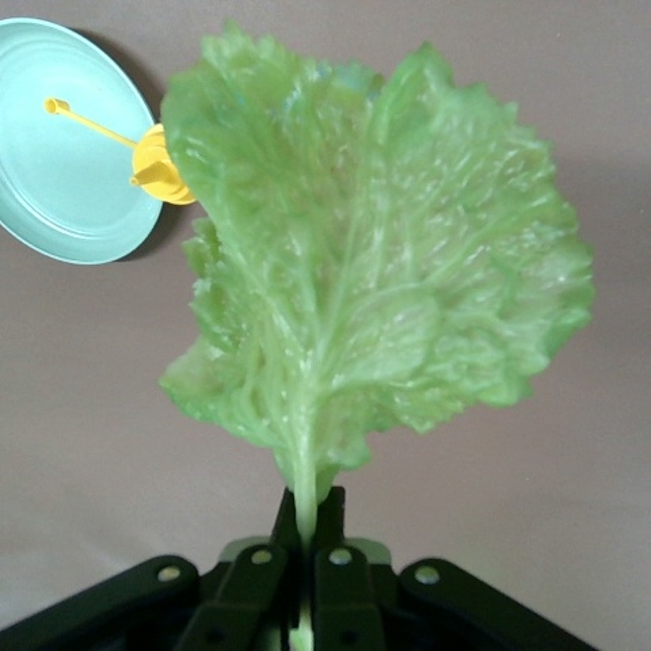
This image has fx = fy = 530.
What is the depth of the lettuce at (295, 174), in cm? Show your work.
Physical span ≈ 10.7 cm
Endpoints: (205, 38), (453, 414)
Apparent span = √((453 − 205)² + (414 − 38)²) = 450 px
Depth = focal length × physical span / apparent span = 530 × 10.7 / 450 = 12.6 cm
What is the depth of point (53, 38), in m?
0.408
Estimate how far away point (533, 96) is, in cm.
38.2
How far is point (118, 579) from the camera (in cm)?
10.8
